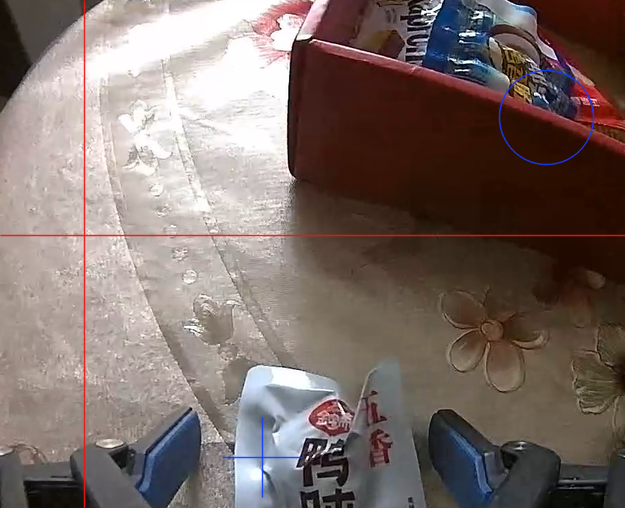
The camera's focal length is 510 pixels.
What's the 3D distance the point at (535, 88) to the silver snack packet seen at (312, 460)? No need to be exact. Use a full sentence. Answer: The actual distance between the point at (535, 88) and the silver snack packet seen at (312, 460) is close to 16 cm.
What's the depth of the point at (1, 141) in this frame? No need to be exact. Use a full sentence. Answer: Relative to the camera, the point at (1, 141) sits at a depth of 20 cm.
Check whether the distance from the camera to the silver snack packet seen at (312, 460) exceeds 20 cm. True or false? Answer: False.
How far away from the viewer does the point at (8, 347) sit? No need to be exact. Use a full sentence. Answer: From where the picture was taken, the point at (8, 347) is about 15 cm away.
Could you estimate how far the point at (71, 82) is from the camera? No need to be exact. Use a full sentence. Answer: The point at (71, 82) is at a depth of 22 cm.
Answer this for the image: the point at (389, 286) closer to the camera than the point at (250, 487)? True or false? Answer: False.
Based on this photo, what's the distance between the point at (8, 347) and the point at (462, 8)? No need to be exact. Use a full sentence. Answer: The actual distance between the point at (8, 347) and the point at (462, 8) is close to 21 cm.
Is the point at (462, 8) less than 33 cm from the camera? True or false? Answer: True.
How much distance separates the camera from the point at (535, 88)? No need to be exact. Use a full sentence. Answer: Relative to the camera, the point at (535, 88) sits at a depth of 18 cm.
